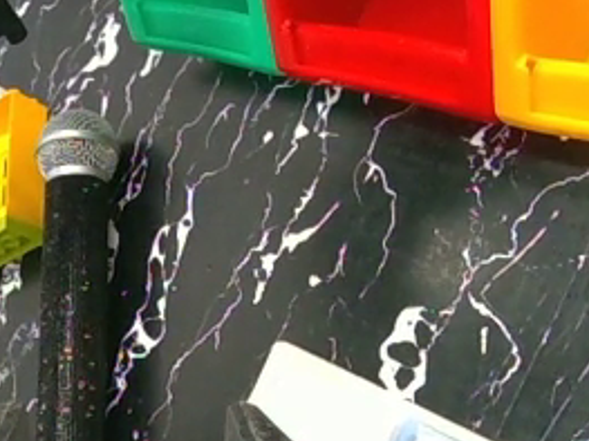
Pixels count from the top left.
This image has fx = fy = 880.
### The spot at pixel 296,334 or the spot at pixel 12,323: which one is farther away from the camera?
The spot at pixel 12,323.

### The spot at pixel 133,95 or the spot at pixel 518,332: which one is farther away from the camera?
The spot at pixel 133,95.

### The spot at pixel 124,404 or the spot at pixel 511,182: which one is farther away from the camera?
The spot at pixel 124,404.

